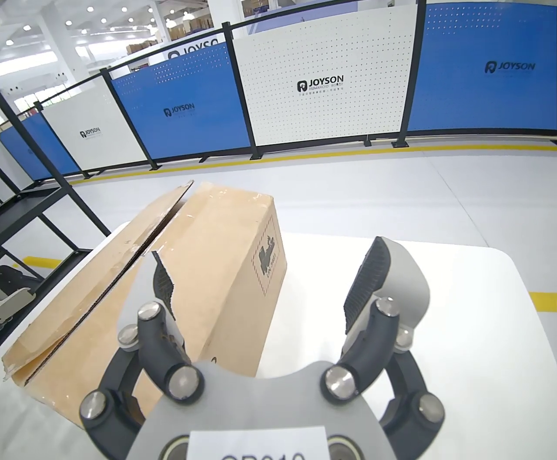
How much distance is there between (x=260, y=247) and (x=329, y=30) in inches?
83.51

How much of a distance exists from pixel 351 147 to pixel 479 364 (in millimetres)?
2195

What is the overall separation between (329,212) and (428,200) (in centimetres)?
65.2

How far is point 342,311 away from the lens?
33.9 cm

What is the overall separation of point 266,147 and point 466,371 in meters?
2.395

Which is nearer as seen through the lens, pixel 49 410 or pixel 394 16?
pixel 49 410

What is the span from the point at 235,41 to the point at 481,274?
232.0 centimetres

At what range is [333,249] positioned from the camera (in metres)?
0.434

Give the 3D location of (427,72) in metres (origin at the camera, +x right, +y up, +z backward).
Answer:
(1.307, 1.308, -1.560)

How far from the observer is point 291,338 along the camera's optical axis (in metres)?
0.327

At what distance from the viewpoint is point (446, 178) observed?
4.765 feet

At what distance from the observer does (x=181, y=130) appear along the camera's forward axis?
2395mm

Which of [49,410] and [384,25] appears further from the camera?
[384,25]

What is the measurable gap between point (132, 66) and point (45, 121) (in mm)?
1595

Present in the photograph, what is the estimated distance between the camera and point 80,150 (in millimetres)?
2762

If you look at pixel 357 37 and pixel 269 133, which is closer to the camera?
pixel 357 37

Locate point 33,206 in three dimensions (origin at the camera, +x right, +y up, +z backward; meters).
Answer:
(-0.698, 0.080, -0.595)

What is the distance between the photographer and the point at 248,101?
206.0 cm

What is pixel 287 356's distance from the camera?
310 millimetres

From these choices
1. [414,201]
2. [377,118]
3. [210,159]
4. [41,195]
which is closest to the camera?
[41,195]

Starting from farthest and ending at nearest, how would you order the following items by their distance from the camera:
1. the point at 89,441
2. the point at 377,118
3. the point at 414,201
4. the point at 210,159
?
the point at 210,159 > the point at 377,118 > the point at 414,201 > the point at 89,441

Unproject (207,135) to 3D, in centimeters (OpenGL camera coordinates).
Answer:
(-70.1, 109.8, -239.5)

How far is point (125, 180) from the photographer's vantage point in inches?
104.62
